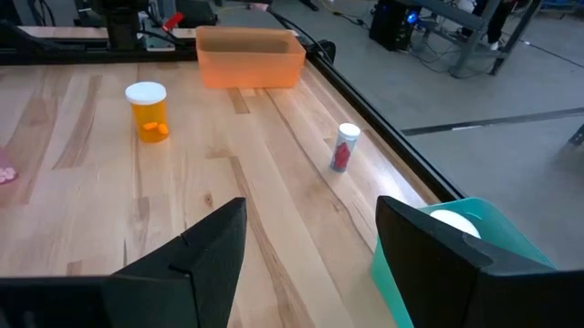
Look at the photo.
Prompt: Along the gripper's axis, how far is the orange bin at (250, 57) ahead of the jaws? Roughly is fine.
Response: 41 centimetres.

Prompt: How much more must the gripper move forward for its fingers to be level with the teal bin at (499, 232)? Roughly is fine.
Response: 14 centimetres.

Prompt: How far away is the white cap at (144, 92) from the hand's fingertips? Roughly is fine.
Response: 32 centimetres.

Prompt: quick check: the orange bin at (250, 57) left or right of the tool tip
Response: Left.

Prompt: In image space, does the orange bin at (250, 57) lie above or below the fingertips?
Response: Above.

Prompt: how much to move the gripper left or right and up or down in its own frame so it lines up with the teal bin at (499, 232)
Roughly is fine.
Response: 18 centimetres right and 10 centimetres down.

